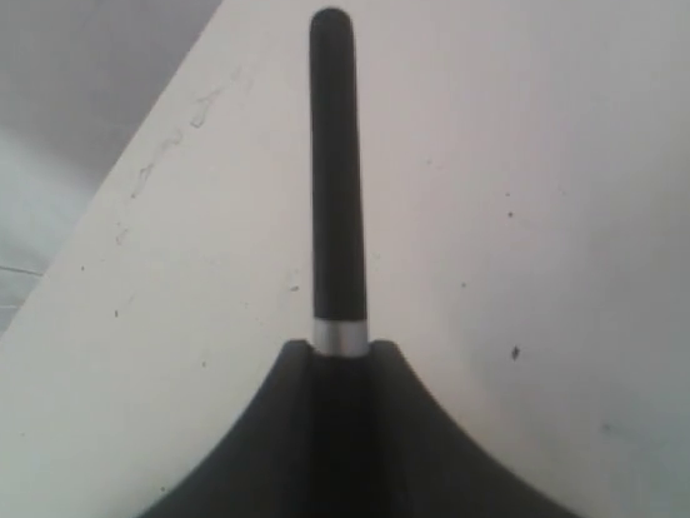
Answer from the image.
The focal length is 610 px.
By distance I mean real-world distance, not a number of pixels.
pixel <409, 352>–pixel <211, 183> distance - 11.7 centimeters
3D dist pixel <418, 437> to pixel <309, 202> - 12.2 centimeters
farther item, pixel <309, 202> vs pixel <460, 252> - Pixel <309, 202>
